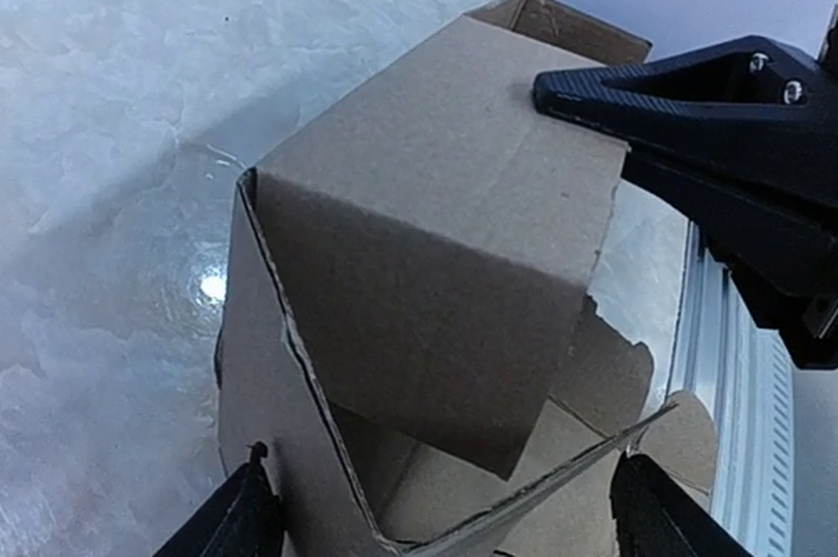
What is the remaining forward travel for the fingers to reach the box at <419, 230>? Report lengths in m.
0.015

Where do I need to move, side to side and up and down, to be pointing at the box at <419, 230>? Report lengths in m.
left 0.004 and up 0.044

